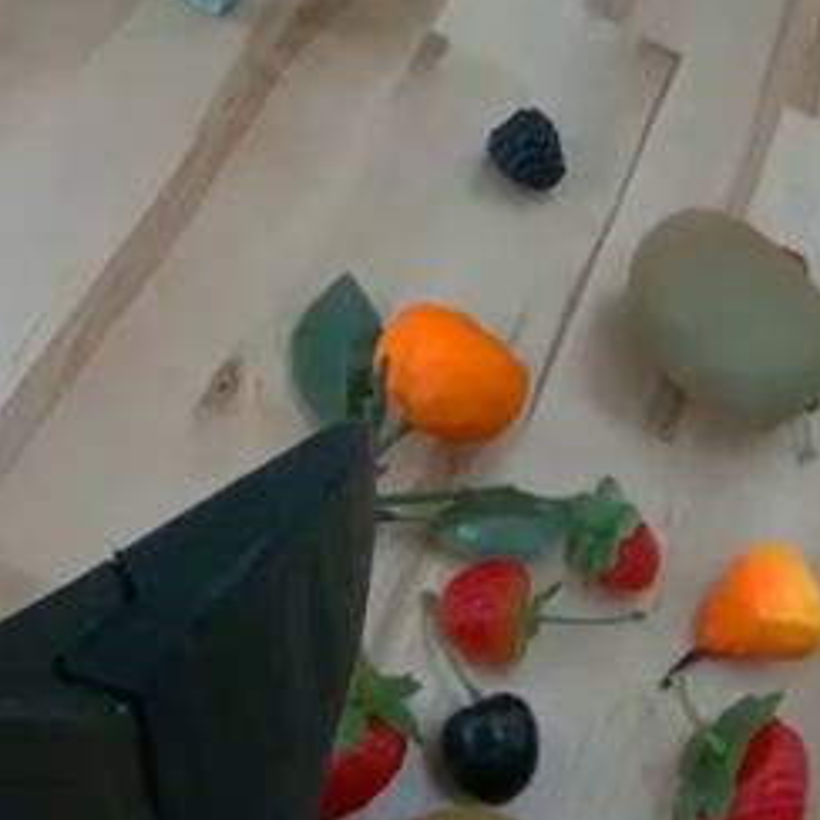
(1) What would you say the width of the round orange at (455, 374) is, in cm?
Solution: 4 cm
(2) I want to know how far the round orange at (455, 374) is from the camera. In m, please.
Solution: 0.29 m
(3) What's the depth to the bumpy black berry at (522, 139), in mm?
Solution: 356 mm
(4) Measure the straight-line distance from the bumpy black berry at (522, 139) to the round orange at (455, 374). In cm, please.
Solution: 10 cm
